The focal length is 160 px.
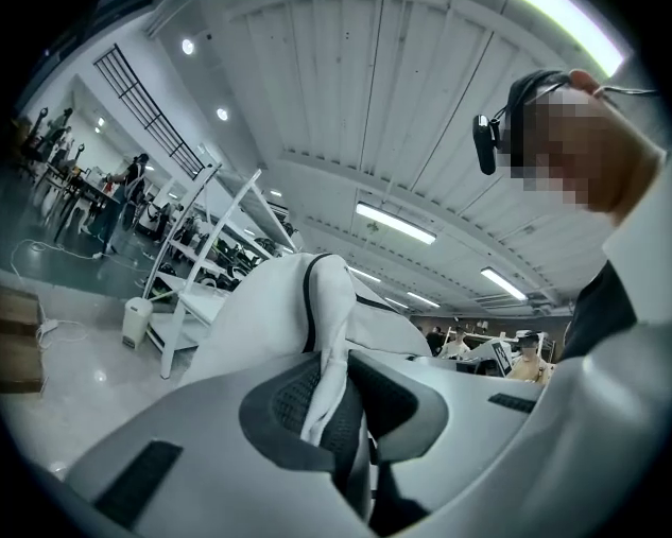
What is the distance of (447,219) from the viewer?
180.4cm

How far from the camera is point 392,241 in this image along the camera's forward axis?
10.816 feet

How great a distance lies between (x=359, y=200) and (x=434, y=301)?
380.3cm

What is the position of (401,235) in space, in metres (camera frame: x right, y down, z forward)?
(1.273, -0.660, 2.929)

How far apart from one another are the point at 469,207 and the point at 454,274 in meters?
2.088

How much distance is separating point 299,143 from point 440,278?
159.60 inches

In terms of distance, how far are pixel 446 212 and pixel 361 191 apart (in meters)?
1.290

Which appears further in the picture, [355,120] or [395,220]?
[395,220]

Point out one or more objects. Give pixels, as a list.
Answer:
- white bag (281, 322)

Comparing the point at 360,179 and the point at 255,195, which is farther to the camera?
the point at 360,179

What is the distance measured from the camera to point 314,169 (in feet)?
6.637

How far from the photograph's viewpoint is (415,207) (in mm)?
1876

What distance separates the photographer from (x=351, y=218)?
3195 millimetres

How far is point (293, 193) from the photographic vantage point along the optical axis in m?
3.042

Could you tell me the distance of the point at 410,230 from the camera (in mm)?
2087

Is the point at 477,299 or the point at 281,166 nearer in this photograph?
the point at 281,166

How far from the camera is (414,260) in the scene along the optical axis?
3.579 m

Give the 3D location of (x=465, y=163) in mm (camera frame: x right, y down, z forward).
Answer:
(1319, -1077, 1183)
